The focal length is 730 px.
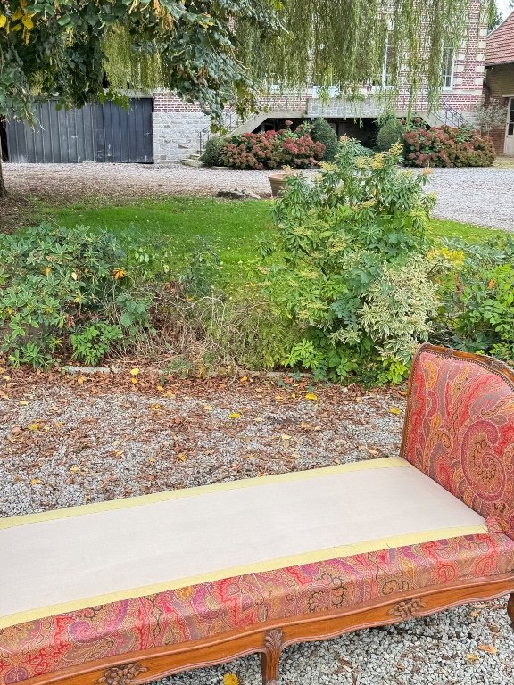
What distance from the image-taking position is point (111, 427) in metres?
4.56

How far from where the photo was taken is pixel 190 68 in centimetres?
568

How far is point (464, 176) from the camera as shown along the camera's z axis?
1837 centimetres

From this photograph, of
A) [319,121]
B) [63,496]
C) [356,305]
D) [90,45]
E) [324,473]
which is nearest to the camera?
[324,473]

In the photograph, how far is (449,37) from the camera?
14179mm

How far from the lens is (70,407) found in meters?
4.82

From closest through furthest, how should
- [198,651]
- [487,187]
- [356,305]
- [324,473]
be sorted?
[198,651] → [324,473] → [356,305] → [487,187]

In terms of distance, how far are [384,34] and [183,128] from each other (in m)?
9.47

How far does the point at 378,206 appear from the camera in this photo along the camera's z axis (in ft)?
17.0

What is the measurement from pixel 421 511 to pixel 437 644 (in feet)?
1.69

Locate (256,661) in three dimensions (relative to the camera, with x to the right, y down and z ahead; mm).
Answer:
(-3, 1169, 2702)

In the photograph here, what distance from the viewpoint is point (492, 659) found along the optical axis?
2.75m

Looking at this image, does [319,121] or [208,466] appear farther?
[319,121]

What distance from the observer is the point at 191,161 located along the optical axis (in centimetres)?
2196

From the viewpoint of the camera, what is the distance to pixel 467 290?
17.4 ft

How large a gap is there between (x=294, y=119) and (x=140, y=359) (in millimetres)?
19625

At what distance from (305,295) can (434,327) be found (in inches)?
41.1

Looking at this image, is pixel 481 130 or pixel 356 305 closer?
pixel 356 305

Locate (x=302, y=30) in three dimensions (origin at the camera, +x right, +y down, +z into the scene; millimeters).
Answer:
(771, -5390, 12704)

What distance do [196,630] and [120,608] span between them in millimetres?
248

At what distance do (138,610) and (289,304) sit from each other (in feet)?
10.0

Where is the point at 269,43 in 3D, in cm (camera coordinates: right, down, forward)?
(21, -491, 1203)
